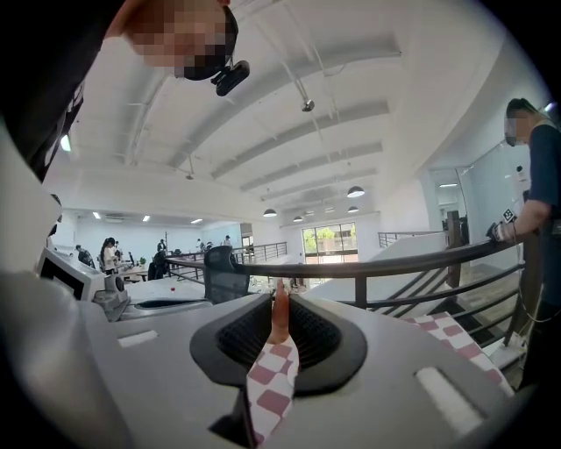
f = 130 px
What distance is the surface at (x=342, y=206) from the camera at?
5374 mm
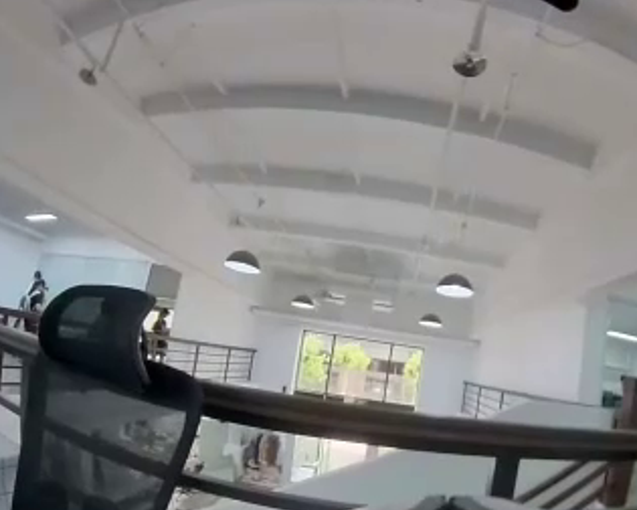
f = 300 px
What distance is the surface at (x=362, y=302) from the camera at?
6093 mm
